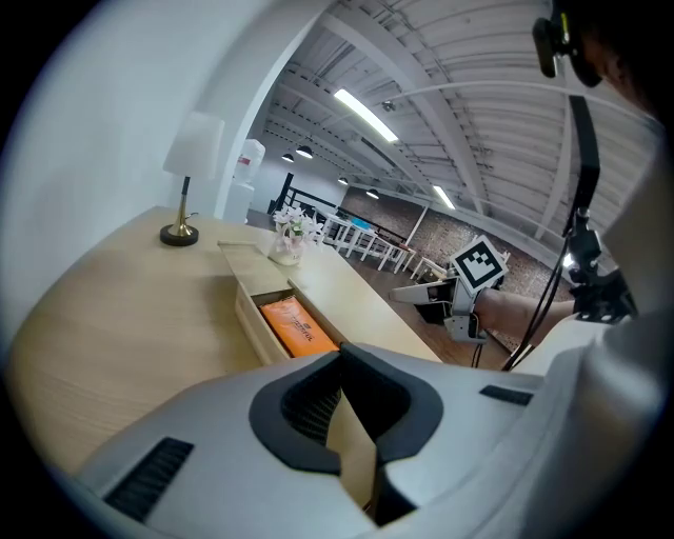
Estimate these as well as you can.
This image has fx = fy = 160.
**Determine the distance from the pack at pixel (297, 324) to the point at (461, 267). Reply in plain English.**
Just about 27.0 cm.

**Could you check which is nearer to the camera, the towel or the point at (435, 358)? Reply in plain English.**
I can't see the towel here.

